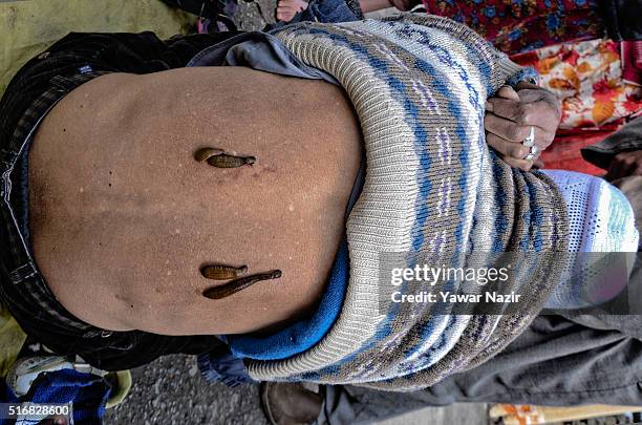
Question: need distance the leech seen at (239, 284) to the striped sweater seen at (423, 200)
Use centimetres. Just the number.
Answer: 23.9

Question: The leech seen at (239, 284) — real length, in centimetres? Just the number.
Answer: 9.5

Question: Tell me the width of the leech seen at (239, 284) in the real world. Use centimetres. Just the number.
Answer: 1.3

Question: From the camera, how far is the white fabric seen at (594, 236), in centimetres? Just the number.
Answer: 115.1

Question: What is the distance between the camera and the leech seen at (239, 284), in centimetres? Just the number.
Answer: 105.6

